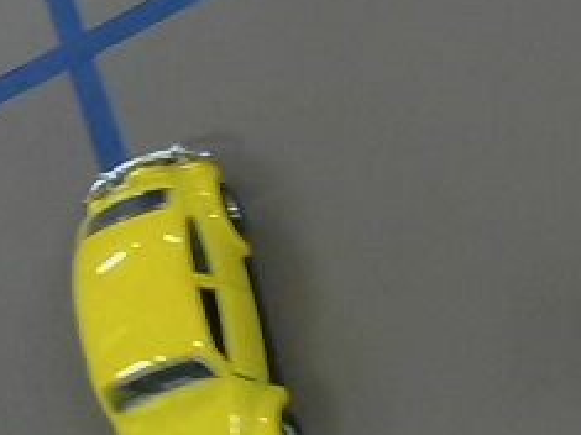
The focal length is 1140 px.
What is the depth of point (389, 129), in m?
0.317
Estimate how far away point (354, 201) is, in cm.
31.1
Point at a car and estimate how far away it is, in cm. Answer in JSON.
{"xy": [179, 364], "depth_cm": 28.9}
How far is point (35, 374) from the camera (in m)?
0.311
